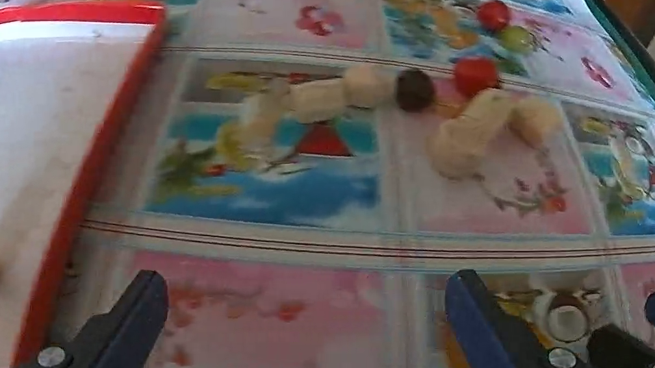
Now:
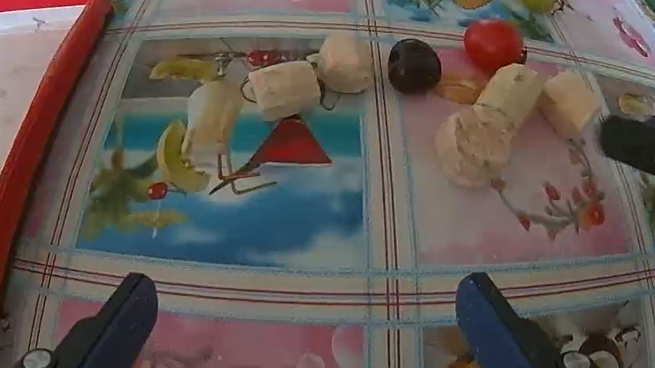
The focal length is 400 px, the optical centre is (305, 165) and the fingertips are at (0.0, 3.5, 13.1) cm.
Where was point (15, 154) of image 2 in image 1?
[95, 138]
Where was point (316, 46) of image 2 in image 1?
[339, 72]
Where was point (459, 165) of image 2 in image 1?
[448, 162]
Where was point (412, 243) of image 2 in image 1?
[415, 215]
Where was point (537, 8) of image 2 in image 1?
[514, 49]
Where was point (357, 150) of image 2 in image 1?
[372, 148]
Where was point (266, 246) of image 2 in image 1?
[304, 213]
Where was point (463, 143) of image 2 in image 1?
[451, 145]
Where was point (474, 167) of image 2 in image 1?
[459, 163]
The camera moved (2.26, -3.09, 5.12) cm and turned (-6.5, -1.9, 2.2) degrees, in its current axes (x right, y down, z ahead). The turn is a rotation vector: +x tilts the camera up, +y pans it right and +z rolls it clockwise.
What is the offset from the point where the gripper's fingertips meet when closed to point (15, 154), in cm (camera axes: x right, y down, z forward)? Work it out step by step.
Same point in image 1: (95, 138)
Lens distortion: too large to triangulate
Depth by eye ~ 13.6 cm
Right of the camera ~ -12.2 cm
Down from the camera ~ -0.5 cm
Offset = (right, down, depth) - fingertips = (-12.2, -0.5, 13.6) - (0.0, 3.5, 13.1) = (-12.2, -4.0, 0.5) cm
Is that point where the fingertips would close? no
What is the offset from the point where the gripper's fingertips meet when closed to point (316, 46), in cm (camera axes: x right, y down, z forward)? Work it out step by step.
Same point in image 1: (339, 72)
Lens distortion: small
Corrected for the turn = (339, 72) rotated by (6.5, 1.9, -2.2) degrees = (349, 21)
Disparity in x = 349 - 316 = 33 px
Pixels from centre = 349 - 305 = 44 px
Depth = (focal length * move right - pixels from centre * move ahead) / disparity = (400 * 2.26 - 44 * 5.12) / 33 = (904 - 225.28) / 33 = 678.72 / 33 = 20.6 cm
Right of the camera ~ 0.6 cm
Down from the camera ~ -6.4 cm
Offset = (right, down, depth) - fingertips = (0.6, -6.4, 20.6) - (0.0, 3.5, 13.1) = (0.6, -9.9, 7.5) cm
Is that point where the fingertips would close? no
